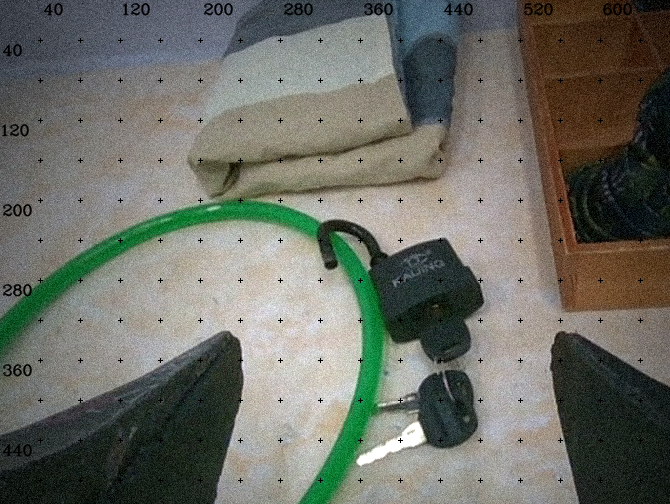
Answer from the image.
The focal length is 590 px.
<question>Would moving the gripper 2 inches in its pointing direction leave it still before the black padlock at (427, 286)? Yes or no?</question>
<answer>yes</answer>
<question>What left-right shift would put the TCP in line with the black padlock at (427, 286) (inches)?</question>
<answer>right: 0.4 inches</answer>
